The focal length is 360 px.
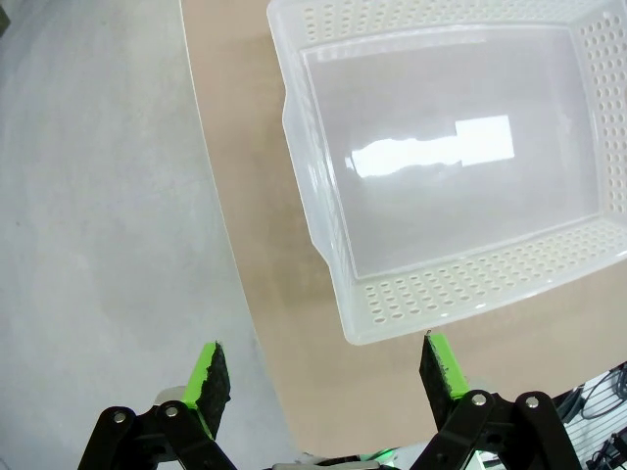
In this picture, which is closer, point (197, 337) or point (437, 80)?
point (437, 80)

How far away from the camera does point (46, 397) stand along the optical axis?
133.6 centimetres

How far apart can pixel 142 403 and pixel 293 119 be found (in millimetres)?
1548

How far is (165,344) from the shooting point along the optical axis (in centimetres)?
122.6

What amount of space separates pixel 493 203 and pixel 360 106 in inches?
5.26

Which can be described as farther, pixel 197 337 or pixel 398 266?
pixel 197 337

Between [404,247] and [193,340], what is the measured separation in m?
1.132

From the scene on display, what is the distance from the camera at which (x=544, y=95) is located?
24.1cm

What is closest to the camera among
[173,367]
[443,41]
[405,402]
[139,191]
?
[443,41]

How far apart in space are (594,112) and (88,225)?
1.400 meters

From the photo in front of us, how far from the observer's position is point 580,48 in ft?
0.736

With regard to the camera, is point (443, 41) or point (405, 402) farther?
point (405, 402)

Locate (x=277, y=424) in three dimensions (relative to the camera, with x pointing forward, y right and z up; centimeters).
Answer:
(125.1, -13.8, -71.9)

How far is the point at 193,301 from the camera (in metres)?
1.180

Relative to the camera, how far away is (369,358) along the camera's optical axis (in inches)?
11.88

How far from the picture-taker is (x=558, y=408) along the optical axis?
0.462 m

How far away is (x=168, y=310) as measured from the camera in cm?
119.3

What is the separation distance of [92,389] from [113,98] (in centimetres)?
124.4

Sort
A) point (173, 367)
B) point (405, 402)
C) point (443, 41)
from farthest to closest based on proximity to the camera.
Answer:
point (173, 367) > point (405, 402) > point (443, 41)

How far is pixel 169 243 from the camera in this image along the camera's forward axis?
1133mm

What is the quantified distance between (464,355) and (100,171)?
4.034 feet

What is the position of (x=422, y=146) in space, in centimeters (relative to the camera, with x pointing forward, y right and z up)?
(25.7, 8.4, 7.2)

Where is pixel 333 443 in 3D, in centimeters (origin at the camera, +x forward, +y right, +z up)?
(32.9, 2.1, -21.3)
